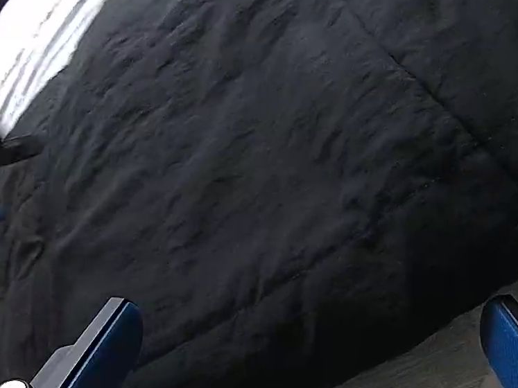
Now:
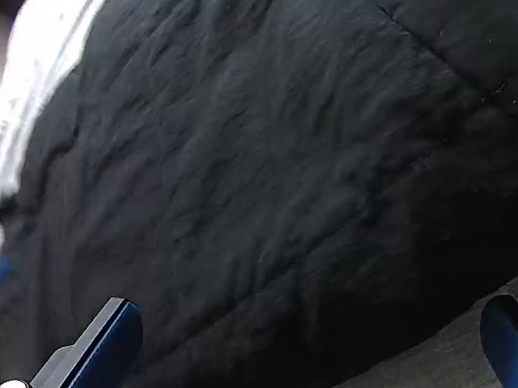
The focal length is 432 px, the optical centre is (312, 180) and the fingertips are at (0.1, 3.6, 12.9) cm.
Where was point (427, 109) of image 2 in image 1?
[426, 149]
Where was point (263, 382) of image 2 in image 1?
[255, 384]
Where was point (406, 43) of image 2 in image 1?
[412, 89]
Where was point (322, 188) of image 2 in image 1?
[325, 212]
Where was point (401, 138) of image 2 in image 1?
[401, 173]
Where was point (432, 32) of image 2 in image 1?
[436, 82]
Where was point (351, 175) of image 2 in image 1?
[353, 201]
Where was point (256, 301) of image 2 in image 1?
[255, 309]
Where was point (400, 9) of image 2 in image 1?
[408, 57]
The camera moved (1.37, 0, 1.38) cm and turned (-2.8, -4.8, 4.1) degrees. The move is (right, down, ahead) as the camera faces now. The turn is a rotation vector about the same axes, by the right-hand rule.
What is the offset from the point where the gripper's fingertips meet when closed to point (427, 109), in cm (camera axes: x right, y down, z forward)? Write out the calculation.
Same point in image 1: (426, 149)
Lens distortion: small
Corrected for the turn = (426, 149) rotated by (2.8, 4.8, -4.1) degrees = (463, 117)
Parallax in x = 463 − 427 = 36 px
Pixels from centre = 463 − 312 = 151 px
Depth = (focal length × move right − pixels from centre × move ahead) ÷ parallax = (432 × 1.37 − 151 × 1.38) ÷ 36 = (591.84 − 208.38) ÷ 36 = 383.46 ÷ 36 = 10.7 cm
Right of the camera = (x − centre x) × depth ÷ focal length = (427 − 312) × 10.7 ÷ 432 = 2.8 cm
Down from the camera = (y − centre y) × depth ÷ focal length = (109 − 180) × 10.7 ÷ 432 = -1.8 cm
Offset = (right, down, depth) − fingertips = (2.8, -1.8, 10.7) − (0.1, 3.6, 12.9) = (2.7, -5.4, -2.2) cm
Would the fingertips close on that exact spot? no
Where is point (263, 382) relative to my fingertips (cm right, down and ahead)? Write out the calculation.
Same point in image 1: (255, 384)
Lens distortion: large, but it mostly cancels out here
Corrected for the turn = (255, 384) rotated by (2.8, 4.8, -4.1) degrees = (306, 360)
Parallax in x = 306 − 263 = 43 px
Pixels from centre = 306 − 312 = -6 px
Depth = (focal length × move right − pixels from centre × move ahead) ÷ parallax = (432 × 1.37 − (-6) × 1.38) ÷ 43 = (591.84 − (-8.28)) ÷ 43 = 600.12 ÷ 43 = 14.0 cm
Right of the camera ≈ -1.7 cm
Down from the camera ≈ 7.1 cm
Offset = (right, down, depth) − fingertips = (-1.7, 7.1, 14.0) − (0.1, 3.6, 12.9) = (-1.8, 3.5, 1.1) cm
Would the fingertips close on that exact spot? no
